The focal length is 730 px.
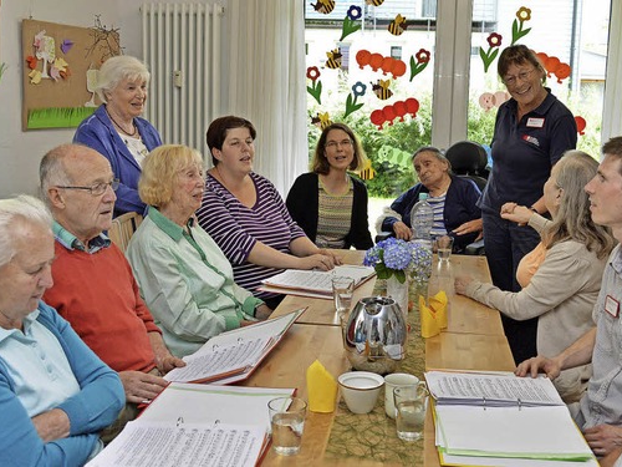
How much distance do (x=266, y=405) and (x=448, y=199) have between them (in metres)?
2.69

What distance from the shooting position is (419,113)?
18.0ft

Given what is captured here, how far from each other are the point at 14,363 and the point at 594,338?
1589 millimetres

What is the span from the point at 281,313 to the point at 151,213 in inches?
23.4

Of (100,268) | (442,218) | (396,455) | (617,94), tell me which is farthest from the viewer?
(617,94)

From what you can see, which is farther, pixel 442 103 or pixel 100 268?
pixel 442 103

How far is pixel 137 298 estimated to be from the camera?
2.34 m

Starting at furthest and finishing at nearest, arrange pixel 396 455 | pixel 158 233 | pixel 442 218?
pixel 442 218, pixel 158 233, pixel 396 455

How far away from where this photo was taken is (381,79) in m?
5.48

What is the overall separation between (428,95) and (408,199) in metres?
1.45

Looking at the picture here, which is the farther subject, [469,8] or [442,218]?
[469,8]

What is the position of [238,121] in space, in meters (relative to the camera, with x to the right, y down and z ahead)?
(-0.33, -0.51, 3.37)

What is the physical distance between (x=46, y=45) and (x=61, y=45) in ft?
0.52

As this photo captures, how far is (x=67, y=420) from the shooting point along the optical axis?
1.62m

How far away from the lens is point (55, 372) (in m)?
1.67

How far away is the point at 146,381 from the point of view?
1.89 meters

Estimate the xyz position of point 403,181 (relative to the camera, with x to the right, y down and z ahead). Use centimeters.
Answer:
(71, -40, 555)

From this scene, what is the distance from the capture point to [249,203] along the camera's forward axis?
3392 mm

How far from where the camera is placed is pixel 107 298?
2088mm

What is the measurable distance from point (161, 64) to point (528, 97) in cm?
270

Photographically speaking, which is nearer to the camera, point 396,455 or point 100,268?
point 396,455

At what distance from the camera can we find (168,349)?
2.55 meters

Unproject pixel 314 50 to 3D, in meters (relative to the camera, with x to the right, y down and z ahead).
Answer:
(0.02, -1.36, 5.46)
